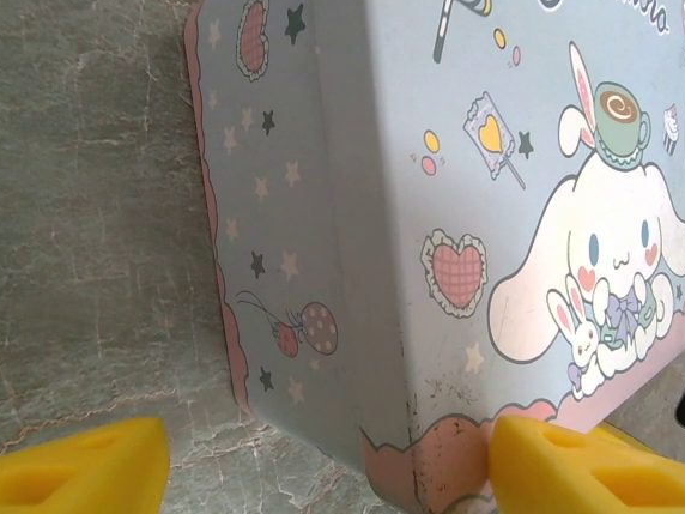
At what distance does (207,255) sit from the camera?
133 mm

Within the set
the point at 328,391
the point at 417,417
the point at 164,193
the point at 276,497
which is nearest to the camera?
the point at 417,417

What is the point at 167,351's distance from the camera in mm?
125

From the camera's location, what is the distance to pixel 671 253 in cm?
15.7

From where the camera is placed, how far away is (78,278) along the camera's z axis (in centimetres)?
11.2

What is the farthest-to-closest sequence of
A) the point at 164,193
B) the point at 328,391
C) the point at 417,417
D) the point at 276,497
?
the point at 276,497 → the point at 164,193 → the point at 328,391 → the point at 417,417

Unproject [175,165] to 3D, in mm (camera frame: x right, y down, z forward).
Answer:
(-46, -25, 127)

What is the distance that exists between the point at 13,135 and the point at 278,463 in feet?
0.38

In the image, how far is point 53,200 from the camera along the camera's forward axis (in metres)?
0.11

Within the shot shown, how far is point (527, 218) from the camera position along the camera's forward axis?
10.1 centimetres

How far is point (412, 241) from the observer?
0.260 ft

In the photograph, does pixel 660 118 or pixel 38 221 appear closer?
pixel 38 221

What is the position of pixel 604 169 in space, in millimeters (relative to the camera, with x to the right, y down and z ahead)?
(67, -23, 124)

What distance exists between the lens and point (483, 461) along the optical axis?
9.0cm

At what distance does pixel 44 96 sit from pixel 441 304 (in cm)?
10.2

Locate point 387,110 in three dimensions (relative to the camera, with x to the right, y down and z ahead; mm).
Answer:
(7, -23, 76)

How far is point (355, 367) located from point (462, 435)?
0.076 ft

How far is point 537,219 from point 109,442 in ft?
0.31

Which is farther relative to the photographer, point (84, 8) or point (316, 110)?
point (84, 8)

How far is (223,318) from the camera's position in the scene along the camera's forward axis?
13.4cm

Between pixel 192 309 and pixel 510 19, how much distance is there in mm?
104

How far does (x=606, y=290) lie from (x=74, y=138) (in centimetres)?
14.1

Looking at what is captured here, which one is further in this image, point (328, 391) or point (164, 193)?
point (164, 193)
